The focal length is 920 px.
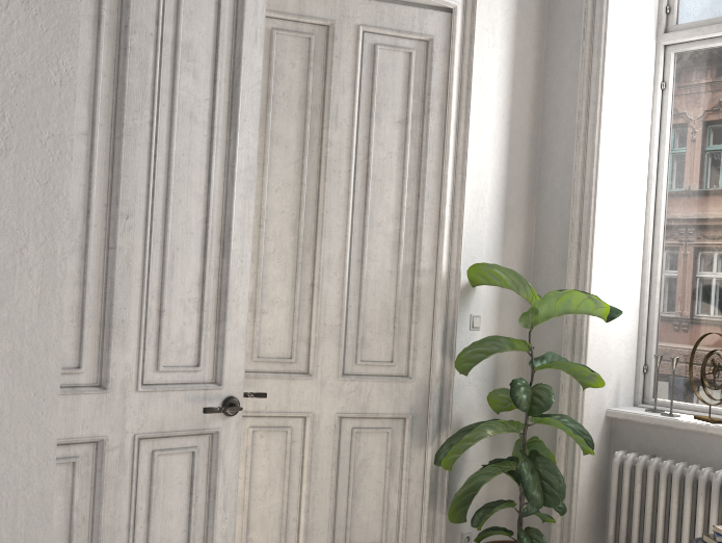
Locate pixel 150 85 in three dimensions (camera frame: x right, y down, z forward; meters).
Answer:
(-0.76, -0.67, 3.32)

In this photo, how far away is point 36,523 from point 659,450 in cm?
298

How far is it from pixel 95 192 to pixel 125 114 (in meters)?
0.30

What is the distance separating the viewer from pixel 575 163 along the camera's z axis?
4.65m

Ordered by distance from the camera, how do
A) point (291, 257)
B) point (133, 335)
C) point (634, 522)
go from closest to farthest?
point (133, 335), point (291, 257), point (634, 522)

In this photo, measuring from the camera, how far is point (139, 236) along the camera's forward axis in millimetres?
3303

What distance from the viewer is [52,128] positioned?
3.05 meters

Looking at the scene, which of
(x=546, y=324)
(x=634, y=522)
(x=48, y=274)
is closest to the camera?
(x=48, y=274)

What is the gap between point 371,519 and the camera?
14.1 ft

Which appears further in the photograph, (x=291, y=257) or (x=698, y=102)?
(x=698, y=102)

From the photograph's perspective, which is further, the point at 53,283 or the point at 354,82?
the point at 354,82

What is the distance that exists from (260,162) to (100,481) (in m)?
1.58

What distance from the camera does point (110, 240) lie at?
3238 mm

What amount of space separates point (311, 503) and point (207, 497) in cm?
74

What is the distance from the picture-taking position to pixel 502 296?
185 inches

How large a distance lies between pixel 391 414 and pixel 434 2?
6.32 ft

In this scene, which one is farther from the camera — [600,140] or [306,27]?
[600,140]

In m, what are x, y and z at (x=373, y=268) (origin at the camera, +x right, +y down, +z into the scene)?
(0.06, -0.01, 4.29)

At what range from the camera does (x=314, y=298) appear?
13.7 ft

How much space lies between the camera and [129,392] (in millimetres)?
3287

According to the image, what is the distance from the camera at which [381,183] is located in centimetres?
430

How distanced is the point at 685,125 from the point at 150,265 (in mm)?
2948

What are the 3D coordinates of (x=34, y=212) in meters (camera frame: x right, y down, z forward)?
(-1.08, -0.19, 3.01)
